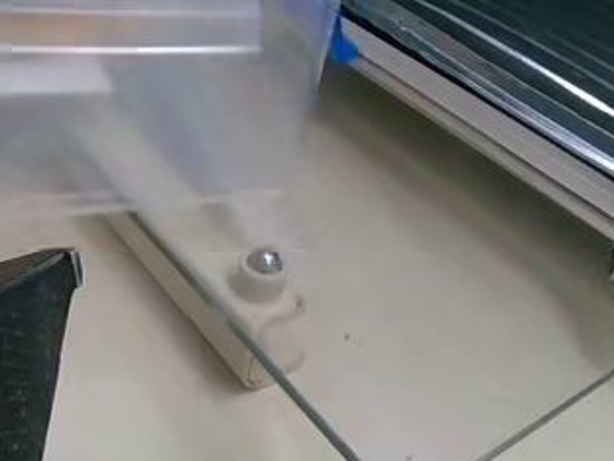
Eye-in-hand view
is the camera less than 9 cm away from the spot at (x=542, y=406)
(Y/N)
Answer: N.
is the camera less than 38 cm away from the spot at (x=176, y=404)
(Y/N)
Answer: Y.
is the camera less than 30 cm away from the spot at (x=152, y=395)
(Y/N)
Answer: Y.
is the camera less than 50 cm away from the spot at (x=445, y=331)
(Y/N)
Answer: Y.
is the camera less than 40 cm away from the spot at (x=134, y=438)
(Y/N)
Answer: Y.
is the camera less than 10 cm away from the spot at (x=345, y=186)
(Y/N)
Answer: N.
